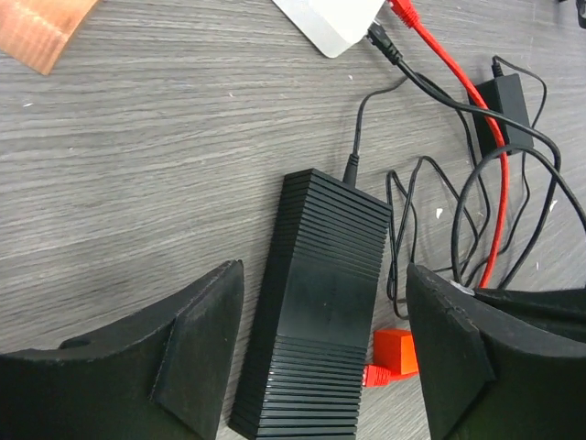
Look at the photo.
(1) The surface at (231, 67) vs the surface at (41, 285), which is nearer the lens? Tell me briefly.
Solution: I'd say the surface at (41, 285).
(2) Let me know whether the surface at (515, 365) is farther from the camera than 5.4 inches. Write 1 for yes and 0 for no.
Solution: 0
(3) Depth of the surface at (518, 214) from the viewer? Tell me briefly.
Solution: The camera is 15.3 inches from the surface at (518, 214).
